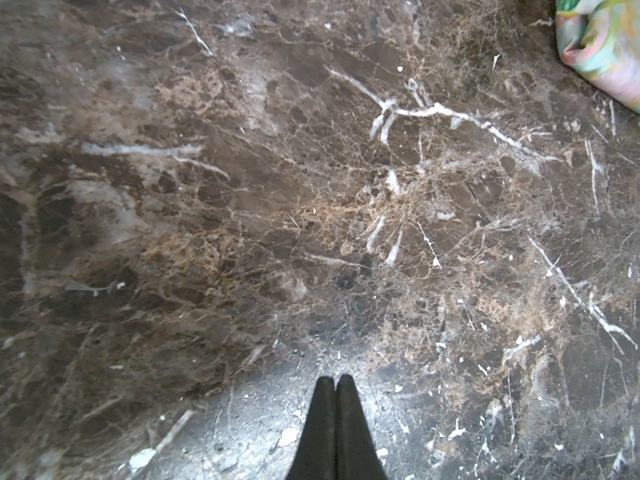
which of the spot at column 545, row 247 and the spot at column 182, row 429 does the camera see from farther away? The spot at column 545, row 247.
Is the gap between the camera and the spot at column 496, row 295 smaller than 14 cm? No.
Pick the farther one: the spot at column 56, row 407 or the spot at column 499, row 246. The spot at column 499, row 246.
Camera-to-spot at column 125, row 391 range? 12.0 cm.
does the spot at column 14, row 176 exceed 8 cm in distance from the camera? Yes.
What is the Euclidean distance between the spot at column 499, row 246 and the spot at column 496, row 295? 3.5 cm.
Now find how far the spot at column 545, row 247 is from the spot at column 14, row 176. 32.9 cm.
